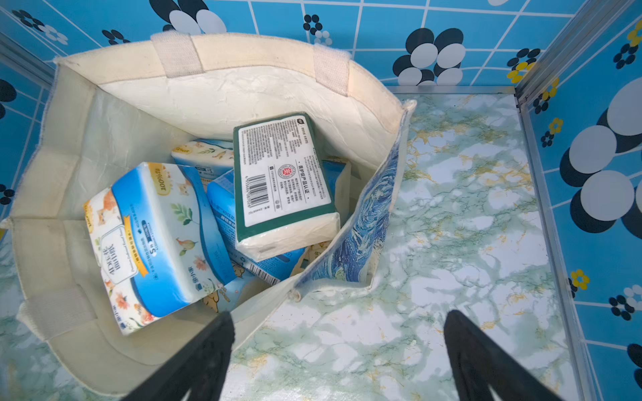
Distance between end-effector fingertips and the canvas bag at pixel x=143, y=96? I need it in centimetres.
30.0 centimeters
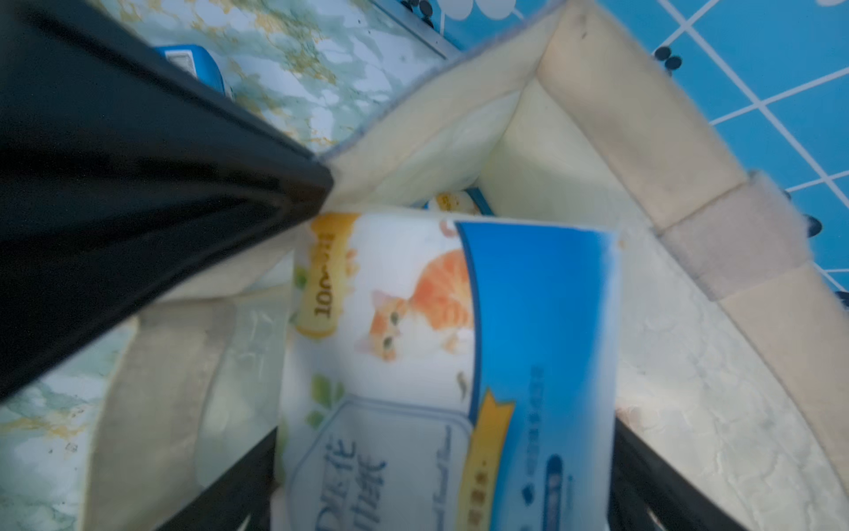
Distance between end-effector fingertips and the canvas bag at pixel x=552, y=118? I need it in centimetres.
12.1 centimeters
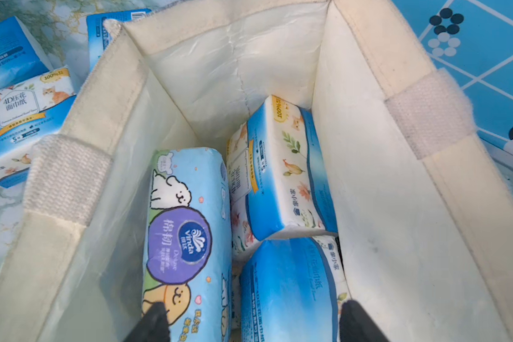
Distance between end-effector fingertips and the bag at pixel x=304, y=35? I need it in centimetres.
17.7 centimeters
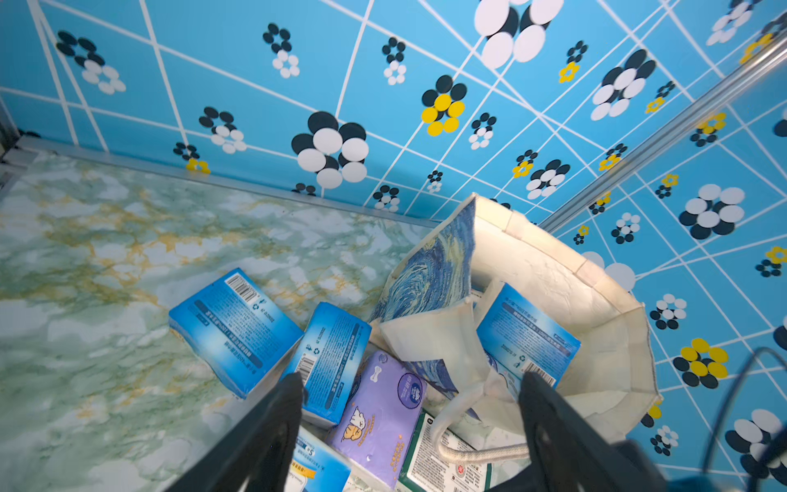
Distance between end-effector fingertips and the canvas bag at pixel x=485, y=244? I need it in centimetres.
35.6 centimeters
